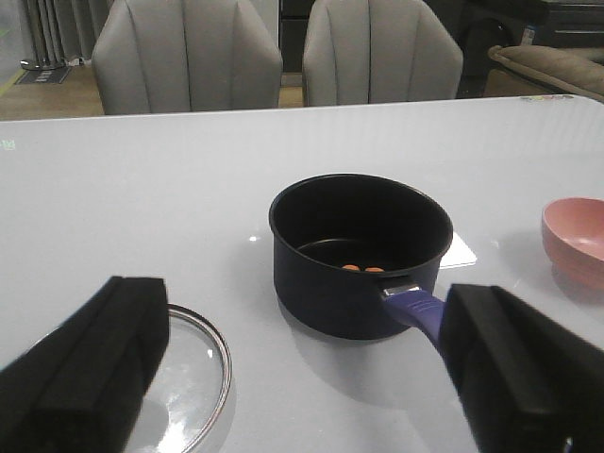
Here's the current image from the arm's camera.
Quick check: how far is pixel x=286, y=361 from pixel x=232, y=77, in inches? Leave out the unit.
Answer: 40.7
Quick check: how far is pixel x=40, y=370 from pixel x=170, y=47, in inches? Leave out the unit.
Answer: 50.9
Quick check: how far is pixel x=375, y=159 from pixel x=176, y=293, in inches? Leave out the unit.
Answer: 15.9
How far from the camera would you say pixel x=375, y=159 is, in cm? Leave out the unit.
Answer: 74.1
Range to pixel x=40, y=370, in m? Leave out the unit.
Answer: 0.074
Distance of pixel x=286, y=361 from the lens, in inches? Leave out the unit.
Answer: 15.5
